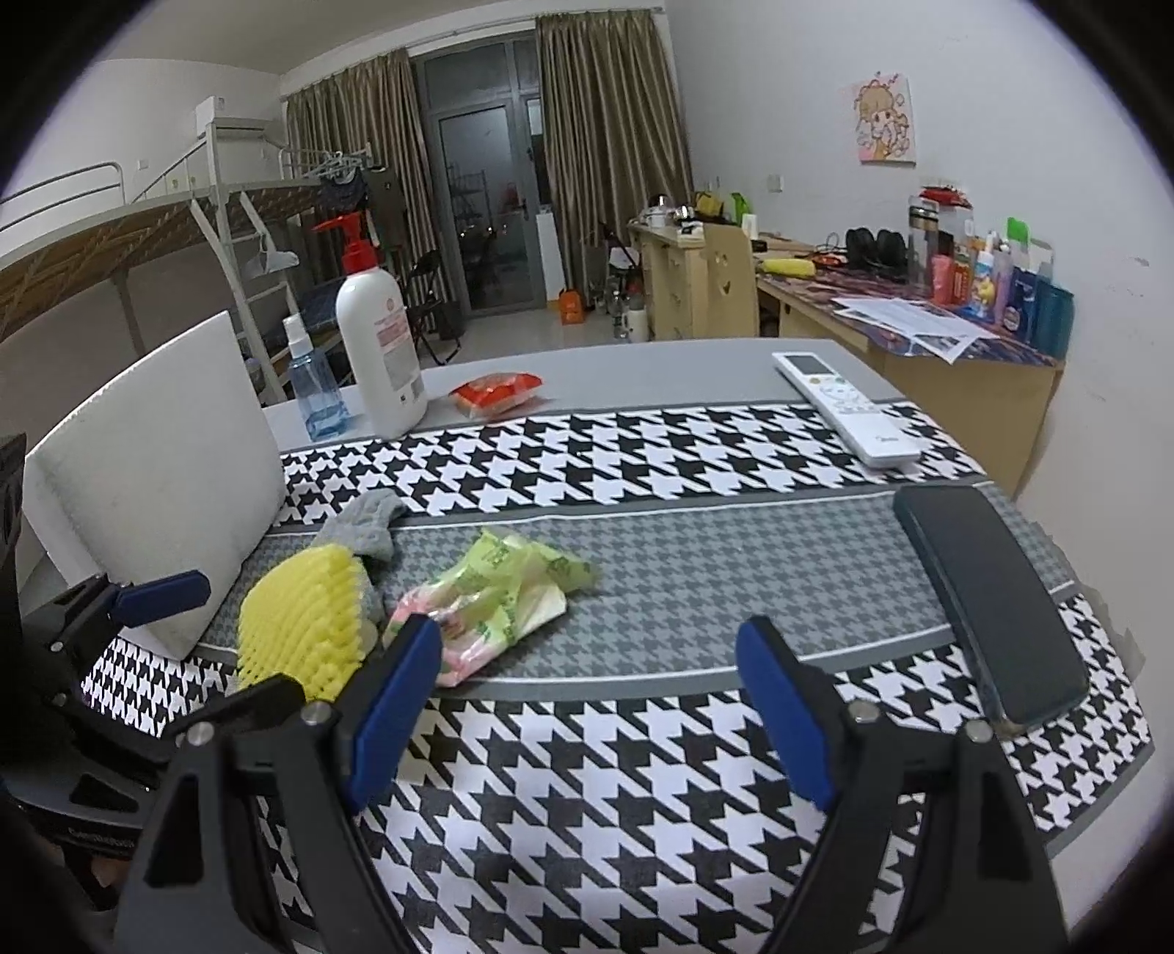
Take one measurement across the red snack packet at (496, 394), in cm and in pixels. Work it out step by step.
Real size ≈ 7.7 cm
Edge pixels: (458, 407), (542, 379)
Size in pixels = √((542 - 458)² + (407 - 379)²) = 89 px
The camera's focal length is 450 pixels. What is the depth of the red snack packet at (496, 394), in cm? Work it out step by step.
Depth = focal length × real size / size in pixels = 450 × 7.7 / 89 = 38.9 cm
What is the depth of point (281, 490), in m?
0.295
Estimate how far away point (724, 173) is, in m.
2.197
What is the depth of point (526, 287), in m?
3.620
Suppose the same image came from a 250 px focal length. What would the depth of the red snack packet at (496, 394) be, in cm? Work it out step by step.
Depth = focal length × real size / size in pixels = 250 × 7.7 / 89 = 21.6 cm
